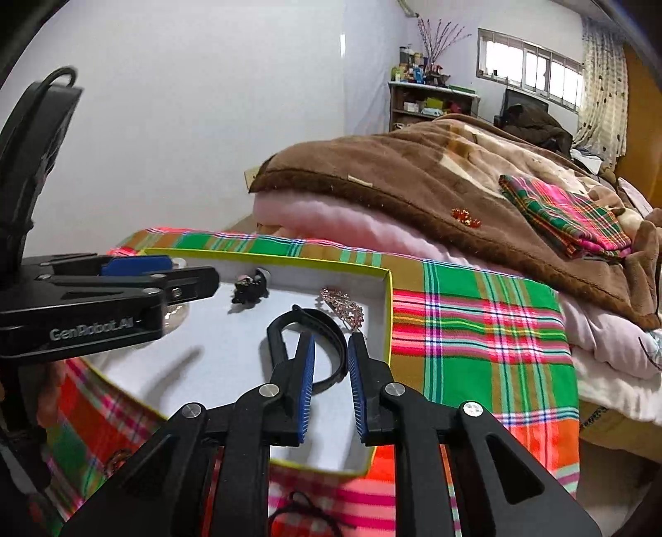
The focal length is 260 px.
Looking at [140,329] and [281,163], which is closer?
[140,329]

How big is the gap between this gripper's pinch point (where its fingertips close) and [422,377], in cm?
8.2

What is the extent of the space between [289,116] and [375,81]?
935 millimetres

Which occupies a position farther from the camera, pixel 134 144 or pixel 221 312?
pixel 134 144

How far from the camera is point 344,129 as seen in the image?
1448mm

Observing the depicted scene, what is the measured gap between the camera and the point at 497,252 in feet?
0.967

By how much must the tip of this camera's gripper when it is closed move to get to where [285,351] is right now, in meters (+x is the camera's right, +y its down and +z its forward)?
(-0.031, 0.014, 0.040)

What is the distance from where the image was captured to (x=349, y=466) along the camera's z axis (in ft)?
0.402

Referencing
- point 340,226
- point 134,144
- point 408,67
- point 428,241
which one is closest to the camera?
point 428,241

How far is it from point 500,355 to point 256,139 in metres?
1.177

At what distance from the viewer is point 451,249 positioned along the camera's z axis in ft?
1.053

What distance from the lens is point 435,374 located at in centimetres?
16.3

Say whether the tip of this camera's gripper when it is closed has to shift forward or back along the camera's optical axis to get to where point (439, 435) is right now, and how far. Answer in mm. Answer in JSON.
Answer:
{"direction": "back", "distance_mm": 67}

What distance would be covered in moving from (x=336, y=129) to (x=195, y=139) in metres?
0.927

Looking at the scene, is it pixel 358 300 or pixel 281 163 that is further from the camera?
pixel 281 163

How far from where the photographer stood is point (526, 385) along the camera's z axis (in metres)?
0.142

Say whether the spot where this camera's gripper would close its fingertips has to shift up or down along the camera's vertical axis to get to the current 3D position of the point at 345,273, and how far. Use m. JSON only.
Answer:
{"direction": "up", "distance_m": 0.040}

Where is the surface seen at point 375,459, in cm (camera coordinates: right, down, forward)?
(2.9, 11.1, 12.5)

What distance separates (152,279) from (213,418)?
7.3 centimetres

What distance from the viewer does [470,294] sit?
0.212m

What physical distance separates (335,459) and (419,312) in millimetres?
135

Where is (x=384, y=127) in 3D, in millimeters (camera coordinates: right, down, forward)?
(464, -1255, 1820)

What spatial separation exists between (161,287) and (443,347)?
19.2 cm

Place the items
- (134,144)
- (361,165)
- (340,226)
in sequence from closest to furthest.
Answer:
(340,226) < (361,165) < (134,144)

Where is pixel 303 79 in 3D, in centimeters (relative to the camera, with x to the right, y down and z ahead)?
(-13.2, -101.8, 101.2)

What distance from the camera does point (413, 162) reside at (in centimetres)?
44.4

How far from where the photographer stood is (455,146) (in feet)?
1.840
